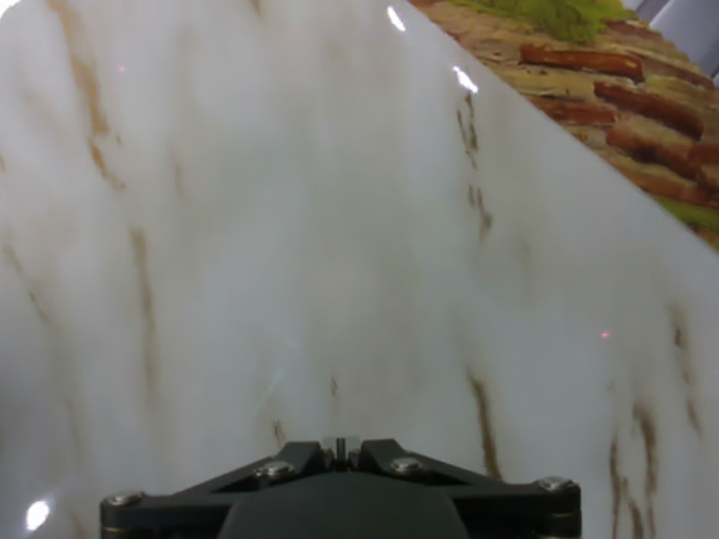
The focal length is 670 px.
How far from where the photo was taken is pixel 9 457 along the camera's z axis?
32.6cm

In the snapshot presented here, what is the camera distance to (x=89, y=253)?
1.073 ft

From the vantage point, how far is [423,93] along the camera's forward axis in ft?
1.066

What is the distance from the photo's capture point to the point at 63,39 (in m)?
0.328

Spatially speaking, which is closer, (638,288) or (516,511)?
(516,511)

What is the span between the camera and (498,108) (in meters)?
0.324

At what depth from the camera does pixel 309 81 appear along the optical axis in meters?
0.326

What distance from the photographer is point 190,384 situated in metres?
0.325

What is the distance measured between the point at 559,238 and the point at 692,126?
3.21 inches

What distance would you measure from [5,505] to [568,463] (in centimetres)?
27.0

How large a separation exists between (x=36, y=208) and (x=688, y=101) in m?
0.315

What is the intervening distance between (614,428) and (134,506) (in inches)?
10.44

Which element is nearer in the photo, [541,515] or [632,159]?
[541,515]

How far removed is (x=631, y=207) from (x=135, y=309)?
0.242 metres

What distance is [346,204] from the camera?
32.5 cm

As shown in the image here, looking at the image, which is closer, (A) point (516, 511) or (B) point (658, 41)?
(A) point (516, 511)

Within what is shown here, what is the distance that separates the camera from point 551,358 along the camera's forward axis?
12.69 inches

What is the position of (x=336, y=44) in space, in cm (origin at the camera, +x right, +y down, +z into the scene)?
(-1.1, -10.9, 32.6)

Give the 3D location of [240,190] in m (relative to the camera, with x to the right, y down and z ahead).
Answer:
(-0.058, -0.038, 0.326)

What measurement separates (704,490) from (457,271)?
15.3 centimetres

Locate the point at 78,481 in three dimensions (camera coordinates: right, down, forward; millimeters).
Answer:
(-135, 102, 326)
